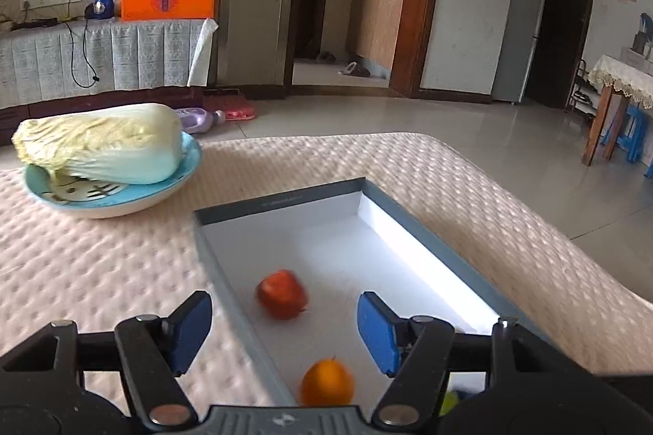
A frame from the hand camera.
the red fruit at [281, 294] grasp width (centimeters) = 3
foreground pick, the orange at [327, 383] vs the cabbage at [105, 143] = orange
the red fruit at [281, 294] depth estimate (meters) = 0.25
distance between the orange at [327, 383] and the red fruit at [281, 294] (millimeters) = 73
